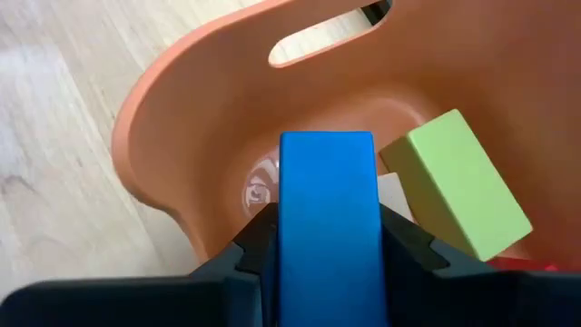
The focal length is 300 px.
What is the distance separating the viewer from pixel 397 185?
4.91 inches

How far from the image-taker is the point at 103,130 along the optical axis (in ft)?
0.450

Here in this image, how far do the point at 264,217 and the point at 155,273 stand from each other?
69 mm

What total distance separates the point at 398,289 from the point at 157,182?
6.9 cm

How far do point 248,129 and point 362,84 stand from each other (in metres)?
0.058

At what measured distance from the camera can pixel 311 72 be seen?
0.110 metres

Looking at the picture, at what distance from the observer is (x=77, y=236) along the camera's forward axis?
0.418 ft

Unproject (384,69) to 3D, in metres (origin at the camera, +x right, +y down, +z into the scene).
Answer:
(0.041, -0.043, 0.132)

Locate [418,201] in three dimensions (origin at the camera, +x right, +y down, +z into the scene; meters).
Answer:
(0.056, 0.016, 0.130)

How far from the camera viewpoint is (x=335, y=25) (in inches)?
6.40

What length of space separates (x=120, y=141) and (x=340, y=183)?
0.186ft

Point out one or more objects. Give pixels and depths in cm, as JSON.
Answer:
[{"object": "green block", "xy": [458, 182], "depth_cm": 11.8}, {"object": "blue block", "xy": [328, 218], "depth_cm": 8.1}]

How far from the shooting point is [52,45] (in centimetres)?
14.2

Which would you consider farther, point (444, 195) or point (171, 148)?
point (444, 195)

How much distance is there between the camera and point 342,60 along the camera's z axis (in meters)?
0.113

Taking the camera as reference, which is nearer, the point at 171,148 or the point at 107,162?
the point at 171,148

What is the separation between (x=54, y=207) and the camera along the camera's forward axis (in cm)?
12.8

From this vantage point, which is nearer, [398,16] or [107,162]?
[398,16]
